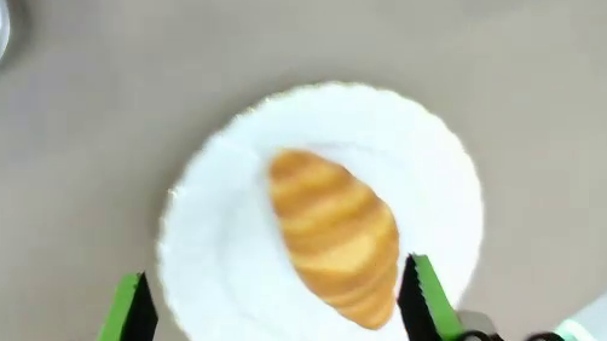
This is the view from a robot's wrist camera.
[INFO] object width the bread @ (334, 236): 0.068 m
